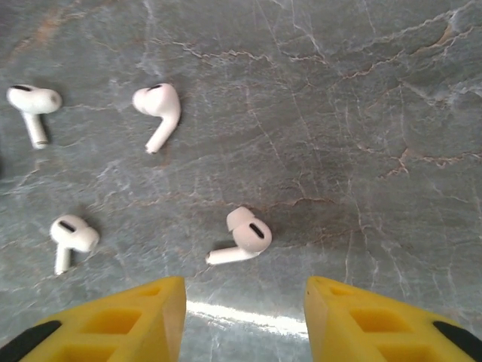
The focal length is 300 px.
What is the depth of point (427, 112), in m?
0.120
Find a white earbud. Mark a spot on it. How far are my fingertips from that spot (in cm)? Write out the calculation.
Where the fingertips would meet: pixel (245, 289), depth: about 9.3 cm
White earbud: pixel (34, 101), depth: about 14.9 cm
Forward = object depth - fingertip depth = 14.9 - 9.3 = 5.6 cm
Right of the fingertips: about -10.8 cm
Down from the fingertips: about -7.5 cm
Straight-line distance = sqrt(forward^2 + right^2 + down^2) = sqrt(5.6^2 + (-10.8)^2 + (-7.5)^2) = 14.3 cm
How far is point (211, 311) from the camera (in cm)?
14.3
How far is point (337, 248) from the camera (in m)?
0.129
